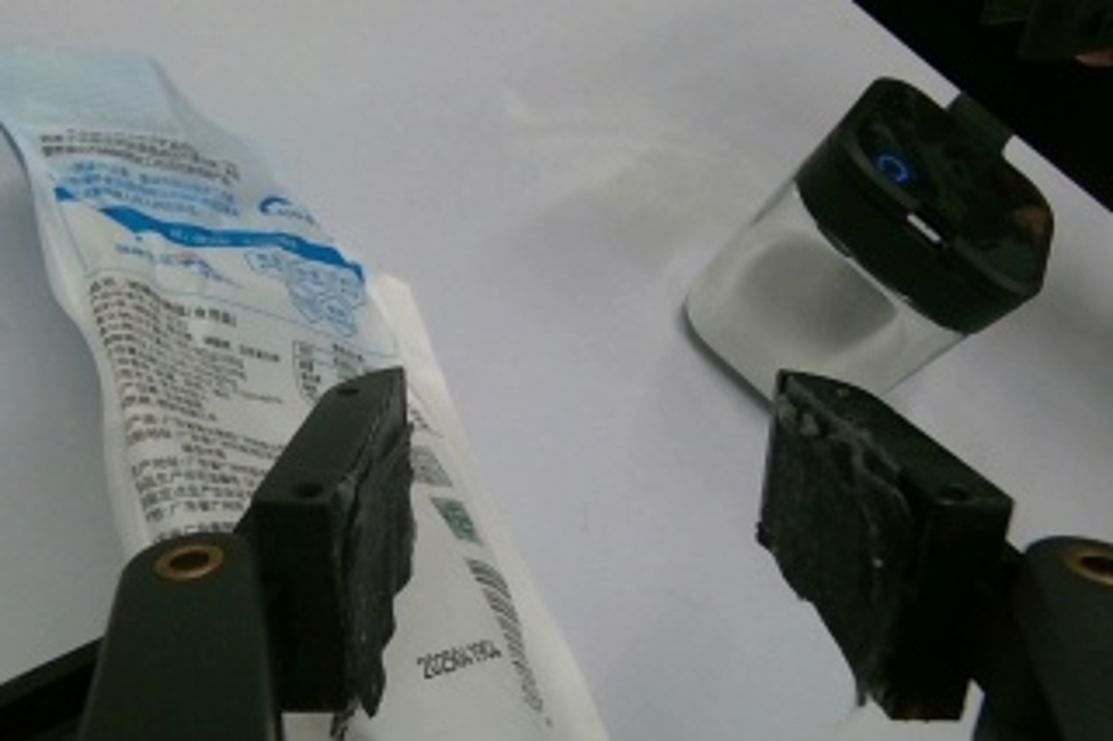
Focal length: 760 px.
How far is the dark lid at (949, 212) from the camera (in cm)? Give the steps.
True size ~ 7.4 cm
Edge pixels: (843, 122), (1039, 289)
Size in the image = sqrt((1039 - 843)**2 + (289 - 122)**2) = 257 px
Depth = focal length * true size / size in the image = 760 * 7.4 / 257 = 21.9 cm
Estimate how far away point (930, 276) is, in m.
0.21
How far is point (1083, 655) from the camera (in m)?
0.06
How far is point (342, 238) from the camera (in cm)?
23.5
